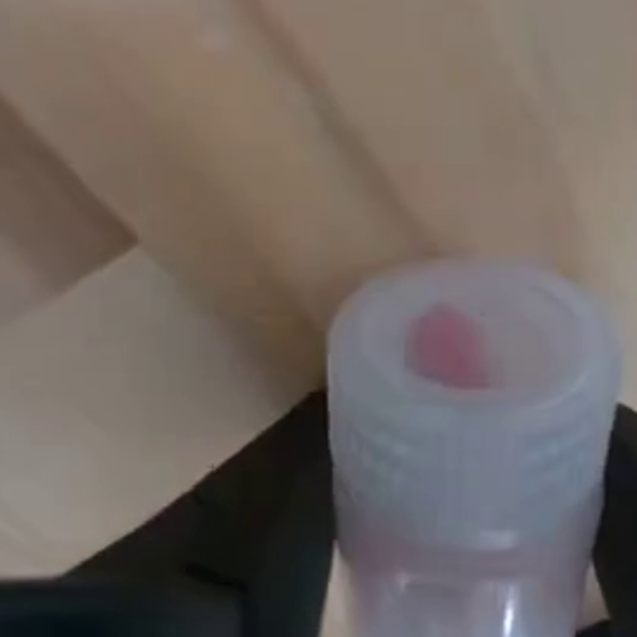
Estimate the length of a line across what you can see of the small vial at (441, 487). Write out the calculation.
Actual span ≈ 3.0 cm
Edge pixels: (336, 487), (602, 487)
Span in pixels = 602 - 336 = 266 px
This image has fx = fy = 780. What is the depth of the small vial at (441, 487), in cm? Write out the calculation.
Distance = focal length × actual span / span in pixels = 780 × 3.0 / 266 = 8.8 cm
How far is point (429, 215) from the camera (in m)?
0.091
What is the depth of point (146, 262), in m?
0.091
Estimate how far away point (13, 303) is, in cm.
9.2
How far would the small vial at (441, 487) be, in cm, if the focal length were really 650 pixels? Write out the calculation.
Distance = focal length × actual span / span in pixels = 650 × 3.0 / 266 = 7.3 cm
